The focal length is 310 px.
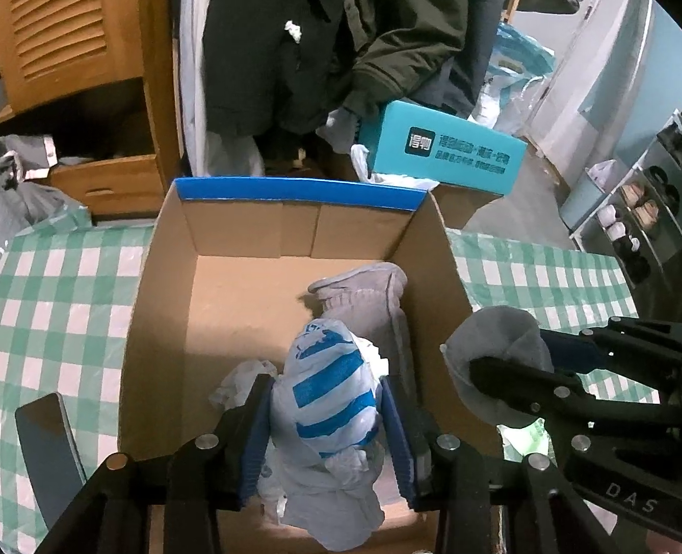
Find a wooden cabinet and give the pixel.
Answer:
(73, 34)

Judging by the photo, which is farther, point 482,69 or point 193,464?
point 482,69

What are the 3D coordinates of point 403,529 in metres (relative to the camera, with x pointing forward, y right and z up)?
(0.208, 0.060, -0.224)

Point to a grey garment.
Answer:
(359, 293)

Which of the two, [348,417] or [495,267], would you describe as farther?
[495,267]

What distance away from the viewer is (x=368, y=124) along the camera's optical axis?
0.522 meters

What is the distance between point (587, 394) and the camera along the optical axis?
0.086 metres

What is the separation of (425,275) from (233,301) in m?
0.185

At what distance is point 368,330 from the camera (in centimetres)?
25.0

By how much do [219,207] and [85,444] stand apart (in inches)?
10.64

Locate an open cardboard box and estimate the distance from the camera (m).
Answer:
(298, 190), 0.254 m

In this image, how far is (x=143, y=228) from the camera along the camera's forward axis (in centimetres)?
31.6

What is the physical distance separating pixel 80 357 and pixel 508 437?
0.474 meters

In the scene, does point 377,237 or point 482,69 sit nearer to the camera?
point 377,237

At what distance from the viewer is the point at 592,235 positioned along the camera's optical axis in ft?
3.610

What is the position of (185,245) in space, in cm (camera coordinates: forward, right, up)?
(27.0, -14.6, 3.2)

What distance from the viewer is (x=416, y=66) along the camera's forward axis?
0.408 m

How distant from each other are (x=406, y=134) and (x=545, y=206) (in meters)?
1.203

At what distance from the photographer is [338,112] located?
573 mm

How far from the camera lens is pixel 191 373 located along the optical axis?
0.827ft
